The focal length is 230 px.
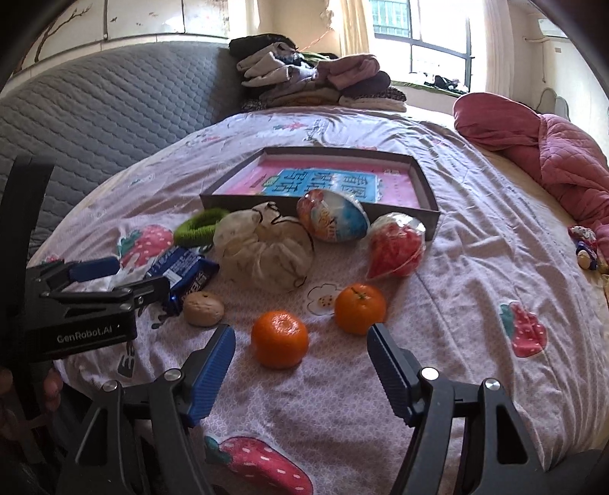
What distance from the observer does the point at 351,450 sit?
105 mm

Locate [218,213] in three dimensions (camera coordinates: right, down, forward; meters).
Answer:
(-0.101, -0.063, 0.264)

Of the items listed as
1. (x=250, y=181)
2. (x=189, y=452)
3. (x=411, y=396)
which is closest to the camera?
(x=189, y=452)

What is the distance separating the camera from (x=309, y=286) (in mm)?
198

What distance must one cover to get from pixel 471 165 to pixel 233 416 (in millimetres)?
649

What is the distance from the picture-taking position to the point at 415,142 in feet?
1.694

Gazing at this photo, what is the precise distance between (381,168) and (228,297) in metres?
0.351

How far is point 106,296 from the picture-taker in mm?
103

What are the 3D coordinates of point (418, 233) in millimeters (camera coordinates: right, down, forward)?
(94, -26, 172)

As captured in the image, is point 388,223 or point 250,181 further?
point 250,181

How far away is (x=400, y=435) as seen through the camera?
106mm

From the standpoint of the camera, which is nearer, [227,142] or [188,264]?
[188,264]

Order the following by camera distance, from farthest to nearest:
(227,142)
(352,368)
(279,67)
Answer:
(279,67), (227,142), (352,368)

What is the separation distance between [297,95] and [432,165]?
1.097m

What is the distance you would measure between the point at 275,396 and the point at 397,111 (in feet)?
4.565

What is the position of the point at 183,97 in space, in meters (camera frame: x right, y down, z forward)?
(-0.554, -0.788, 0.772)

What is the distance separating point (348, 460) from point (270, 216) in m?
0.199

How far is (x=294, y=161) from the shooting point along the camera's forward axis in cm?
43.0

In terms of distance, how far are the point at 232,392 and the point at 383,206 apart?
0.217m

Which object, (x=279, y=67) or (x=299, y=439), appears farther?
(x=279, y=67)

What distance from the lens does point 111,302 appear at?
105 mm

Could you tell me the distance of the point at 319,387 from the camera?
0.138m

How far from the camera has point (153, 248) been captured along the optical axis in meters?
0.249
